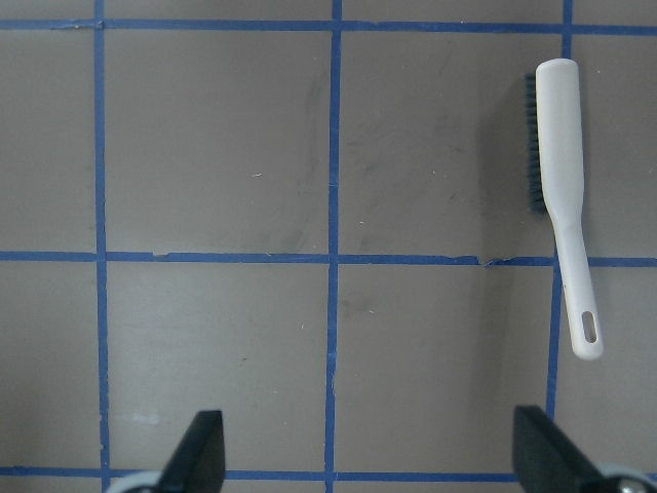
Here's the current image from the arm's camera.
Input: Guess how far the spot at pixel (620, 416) is from the lens. Measure in centimetres. Round it.
Output: That's 51 centimeters.
Input: Along the viewing direction, how far away is the spot at pixel (356, 139) in centimetres? Round it.
Output: It's 49 centimeters away.
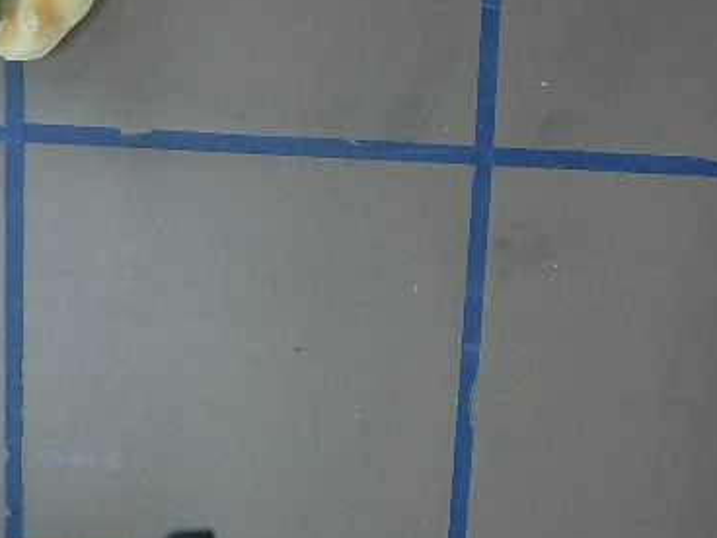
Input: Guess how far the spot at pixel (226, 297) is from the lens. Measure in centimetres. Round it.
Output: That's 49 centimeters.
Input: Along the viewing direction, how far away is the spot at pixel (275, 45) in centimetres? Round it.
Output: It's 46 centimeters away.
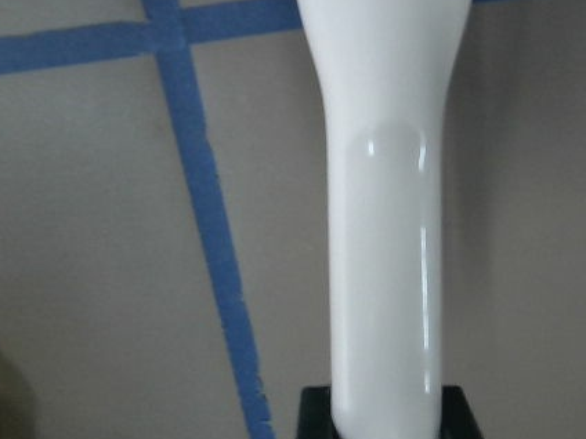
Input: Guess how far the spot at pixel (249, 162) is from the lens. Measure in centimetres. Round it.
Output: That's 20 centimeters.
Input: Along the viewing direction, how far away is the spot at pixel (433, 253) in centimetres? Round it.
Output: It's 13 centimeters away.
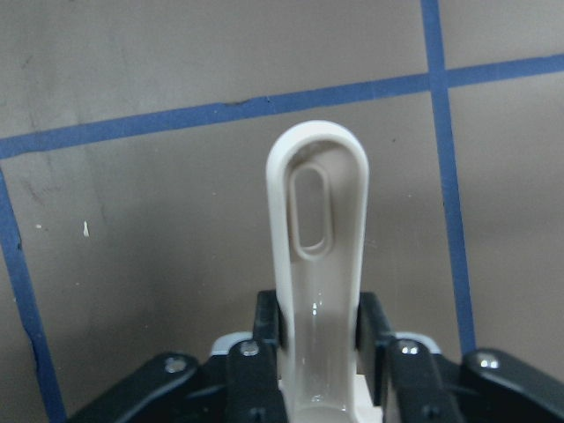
Input: Guess how far the spot at pixel (231, 304) is from the lens. Measure in centimetres. Round it.
Output: That's 23 centimeters.
Input: Along the viewing direction, how far away is the spot at pixel (457, 335) in centimetres? Round it.
Output: It's 24 centimeters away.
